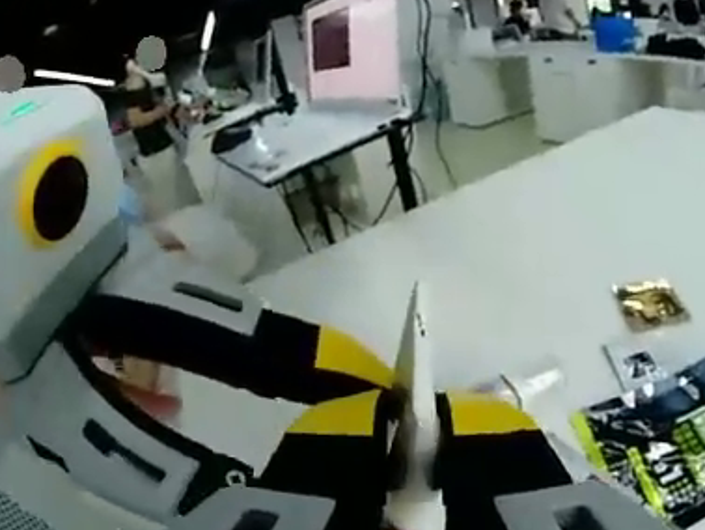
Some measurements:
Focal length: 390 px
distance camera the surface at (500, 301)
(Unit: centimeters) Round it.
37 centimeters from the camera.

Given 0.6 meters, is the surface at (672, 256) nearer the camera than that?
yep

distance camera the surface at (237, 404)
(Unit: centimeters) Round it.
The depth is 35 centimeters.

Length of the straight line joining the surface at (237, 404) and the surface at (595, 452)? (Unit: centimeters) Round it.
That's roughly 30 centimeters.

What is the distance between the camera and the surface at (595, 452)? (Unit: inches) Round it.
Estimated at 8 inches.

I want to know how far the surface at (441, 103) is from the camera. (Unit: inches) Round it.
That's 144 inches.

